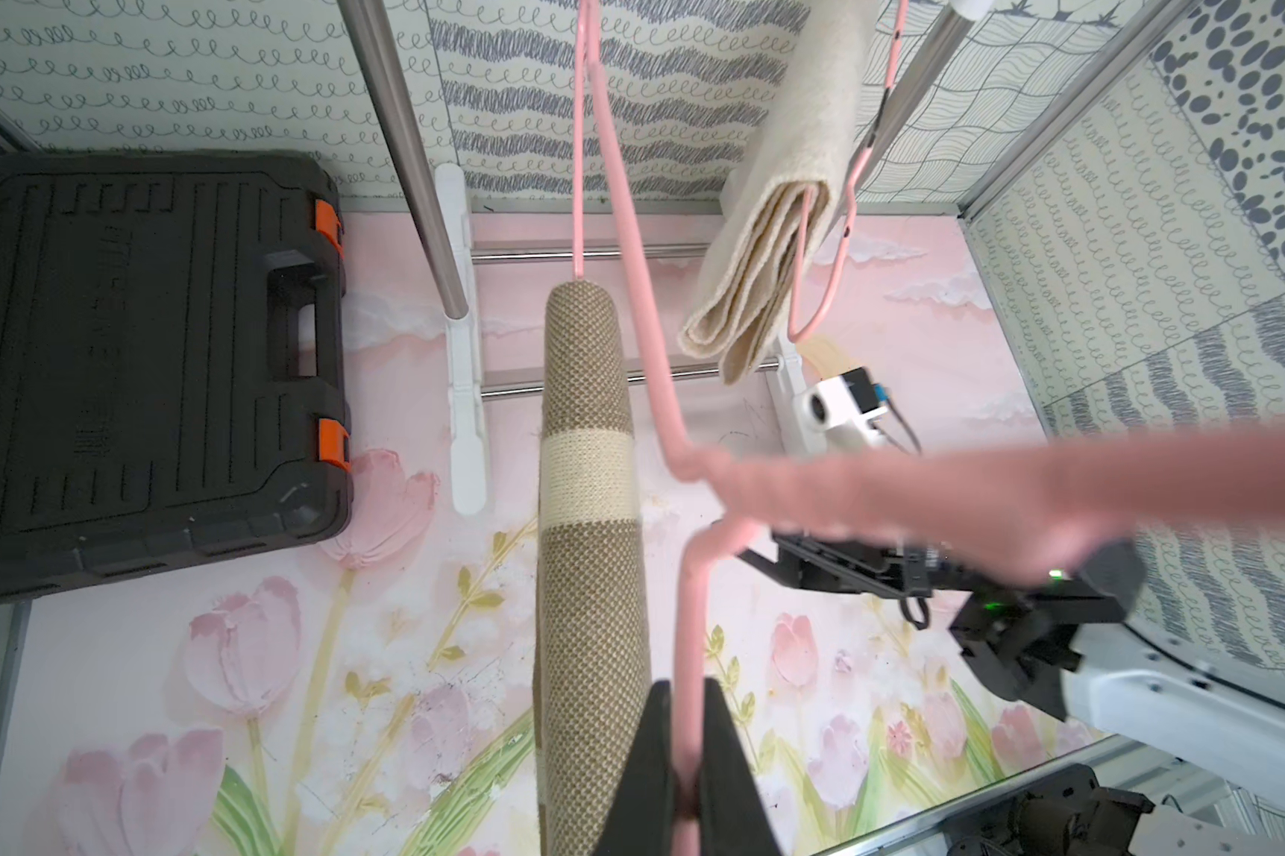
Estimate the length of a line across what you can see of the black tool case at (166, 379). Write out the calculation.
True span ≈ 37.0 cm
Opposite edges: (166, 153), (166, 571)
Span in the image = 571 - 153 = 418 px
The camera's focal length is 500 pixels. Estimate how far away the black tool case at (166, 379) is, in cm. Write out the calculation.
Distance from the camera = focal length * true span / span in the image = 500 * 37.0 / 418 = 44.3 cm
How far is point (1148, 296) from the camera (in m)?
0.639
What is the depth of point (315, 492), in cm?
41.4
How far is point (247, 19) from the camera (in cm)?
40.3
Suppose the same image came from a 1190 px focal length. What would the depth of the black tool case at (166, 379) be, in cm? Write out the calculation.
Distance from the camera = focal length * true span / span in the image = 1190 * 37.0 / 418 = 105.3 cm
